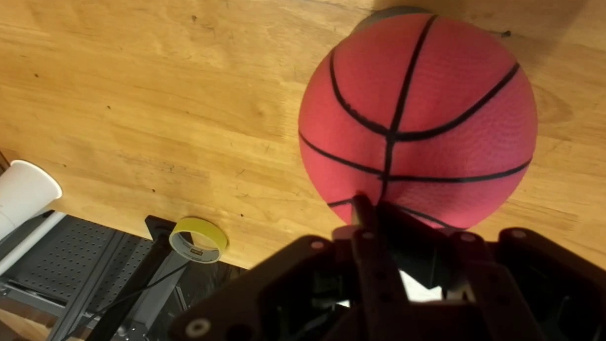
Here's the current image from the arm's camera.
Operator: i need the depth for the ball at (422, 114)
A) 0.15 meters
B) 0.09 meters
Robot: A)
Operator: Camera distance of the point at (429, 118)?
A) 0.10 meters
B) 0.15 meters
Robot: B)
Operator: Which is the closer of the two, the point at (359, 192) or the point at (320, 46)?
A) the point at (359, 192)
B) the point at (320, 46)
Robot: A)
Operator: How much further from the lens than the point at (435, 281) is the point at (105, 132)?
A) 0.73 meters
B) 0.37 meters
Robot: B)
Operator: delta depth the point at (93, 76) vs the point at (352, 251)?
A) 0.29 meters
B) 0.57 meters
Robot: A)
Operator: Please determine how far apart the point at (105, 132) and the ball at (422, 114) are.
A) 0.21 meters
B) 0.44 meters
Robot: B)
